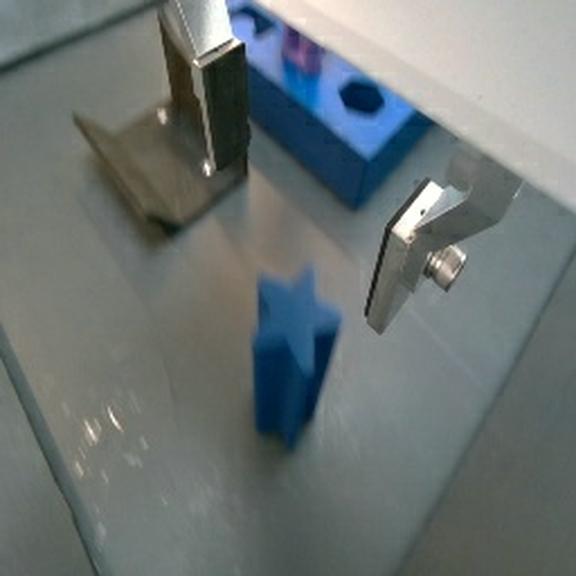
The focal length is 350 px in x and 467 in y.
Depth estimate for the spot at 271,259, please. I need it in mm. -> 300mm.
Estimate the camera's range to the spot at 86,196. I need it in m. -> 0.320m.
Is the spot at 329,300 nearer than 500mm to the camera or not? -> Yes.
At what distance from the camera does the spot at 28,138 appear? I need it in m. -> 0.349m.
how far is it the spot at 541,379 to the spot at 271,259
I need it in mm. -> 208mm.
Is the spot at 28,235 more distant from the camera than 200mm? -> Yes.
